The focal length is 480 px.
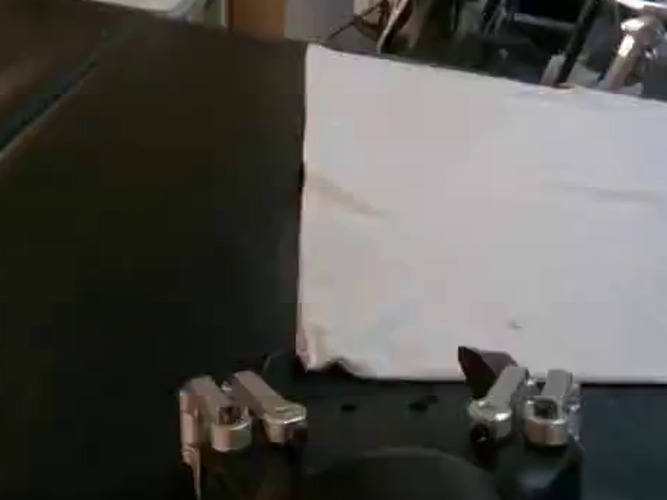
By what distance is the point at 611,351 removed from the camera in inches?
10.97

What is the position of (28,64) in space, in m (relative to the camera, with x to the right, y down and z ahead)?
(-0.268, -0.163, 0.425)

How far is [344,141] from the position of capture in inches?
16.28

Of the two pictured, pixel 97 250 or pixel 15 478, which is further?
pixel 97 250

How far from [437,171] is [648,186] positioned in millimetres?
214

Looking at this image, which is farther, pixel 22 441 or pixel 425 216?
pixel 425 216

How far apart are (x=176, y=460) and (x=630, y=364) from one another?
0.25 meters

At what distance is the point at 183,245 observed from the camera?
28.8 cm

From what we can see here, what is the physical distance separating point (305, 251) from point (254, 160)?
10.5 cm

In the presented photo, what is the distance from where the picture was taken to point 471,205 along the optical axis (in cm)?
36.7

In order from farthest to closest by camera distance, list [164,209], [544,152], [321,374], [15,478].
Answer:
[544,152] > [164,209] > [321,374] > [15,478]

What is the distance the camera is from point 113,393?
0.22 m

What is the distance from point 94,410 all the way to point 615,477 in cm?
24.0

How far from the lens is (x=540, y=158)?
1.458 ft

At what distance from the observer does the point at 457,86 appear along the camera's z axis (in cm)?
54.3

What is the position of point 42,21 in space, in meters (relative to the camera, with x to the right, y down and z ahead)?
(-0.298, -0.235, 0.497)

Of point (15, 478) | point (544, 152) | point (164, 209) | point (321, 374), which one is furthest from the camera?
point (544, 152)

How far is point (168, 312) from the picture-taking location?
0.827 feet

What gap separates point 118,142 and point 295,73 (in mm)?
215

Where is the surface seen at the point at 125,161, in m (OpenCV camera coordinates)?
(-0.147, -0.063, 0.343)

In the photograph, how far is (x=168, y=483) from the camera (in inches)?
7.57

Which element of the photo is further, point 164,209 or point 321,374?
point 164,209

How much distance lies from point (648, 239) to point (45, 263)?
0.42m
